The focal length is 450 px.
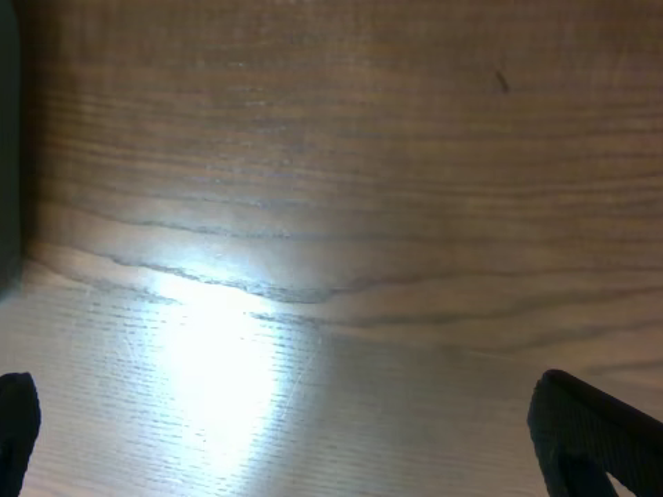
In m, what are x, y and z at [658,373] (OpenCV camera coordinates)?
(0.175, 0.067, 0.257)

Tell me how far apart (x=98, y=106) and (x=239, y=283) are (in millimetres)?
123

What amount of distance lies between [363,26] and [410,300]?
0.14m

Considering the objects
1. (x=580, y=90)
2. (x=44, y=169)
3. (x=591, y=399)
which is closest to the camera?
(x=591, y=399)

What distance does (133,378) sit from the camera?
27.8 cm

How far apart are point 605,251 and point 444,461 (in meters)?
0.15

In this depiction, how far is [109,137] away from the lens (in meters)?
0.23

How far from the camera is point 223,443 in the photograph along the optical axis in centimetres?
28.9

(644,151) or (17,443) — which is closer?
(17,443)

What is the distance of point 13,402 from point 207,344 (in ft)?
0.63

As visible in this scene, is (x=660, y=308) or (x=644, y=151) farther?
(x=660, y=308)

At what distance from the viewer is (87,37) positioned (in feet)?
0.71

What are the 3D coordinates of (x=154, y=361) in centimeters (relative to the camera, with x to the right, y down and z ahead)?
(-11.2, 7.1, 27.3)

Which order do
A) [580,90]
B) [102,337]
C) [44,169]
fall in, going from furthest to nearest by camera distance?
[102,337], [44,169], [580,90]

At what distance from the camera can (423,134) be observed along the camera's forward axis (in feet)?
0.74

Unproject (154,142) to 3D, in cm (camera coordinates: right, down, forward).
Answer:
(-9.5, -5.7, 23.2)

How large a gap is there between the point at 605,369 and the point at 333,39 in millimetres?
227

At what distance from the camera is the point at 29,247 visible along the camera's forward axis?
10.00 inches

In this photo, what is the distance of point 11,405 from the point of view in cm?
7.9

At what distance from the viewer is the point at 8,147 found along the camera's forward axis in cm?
21.9

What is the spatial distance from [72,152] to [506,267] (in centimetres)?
24.3

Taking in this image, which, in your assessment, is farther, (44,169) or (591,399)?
(44,169)

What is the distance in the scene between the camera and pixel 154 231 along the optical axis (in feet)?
0.81
